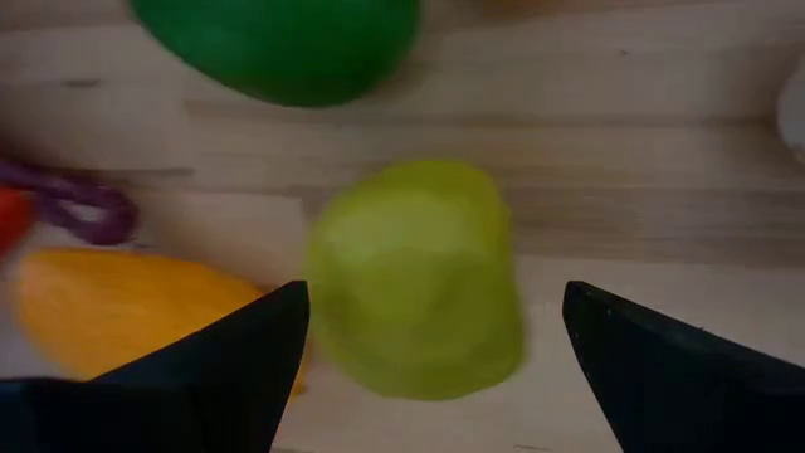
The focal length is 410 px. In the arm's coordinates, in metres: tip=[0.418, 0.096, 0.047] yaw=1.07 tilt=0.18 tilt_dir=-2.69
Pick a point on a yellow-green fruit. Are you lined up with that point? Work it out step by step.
Yellow-green fruit: pixel (415, 277)
Spot straight below the gripper: (442, 301)
Gap right in the picture ≈ -0.007 m
Gap up in the picture ≈ 0.007 m
Picture right, in the arm's axes = (cos(yaw), sin(yaw)) = (cos(1.07), sin(1.07)) = (0.480, 0.877)
Picture up, in the arm's axes = (-sin(yaw), cos(yaw)) = (-0.877, 0.480)
Move = gap right × picture right + gap up × picture up = -0.007 × (0.480, 0.877) + 0.007 × (-0.877, 0.480) = (-0.009, -0.003) m
New position = tip + move = (0.418, 0.096) + (-0.009, -0.003) = (0.409, 0.093) m
Distance to move = √((-0.009)² + (-0.003)²) = 0.009 m
Lined up (within 0.02 m)? 0.009 < 0.02, so yes
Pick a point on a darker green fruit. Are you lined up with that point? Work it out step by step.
Darker green fruit: pixel (283, 45)
Spot straight below the gripper: (442, 301)
Gap right in the picture ≈ -0.040 m
Gap up in the picture ≈ 0.065 m
Picture right, in the arm's axes = (cos(yaw), sin(yaw)) = (cos(1.07), sin(1.07)) = (0.480, 0.877)
Picture up, in the arm's axes = (-sin(yaw), cos(yaw)) = (-0.877, 0.480)
Move = gap right × picture right + gap up × picture up = -0.040 × (0.480, 0.877) + 0.065 × (-0.877, 0.480) = (-0.076, -0.004) m
New position = tip + move = (0.418, 0.096) + (-0.076, -0.004) = (0.342, 0.092) m
Distance to move = √((-0.076)² + (-0.004)²) = 0.076 m
Lined up (within 0.02 m)? 0.076 ≥ 0.02, so no
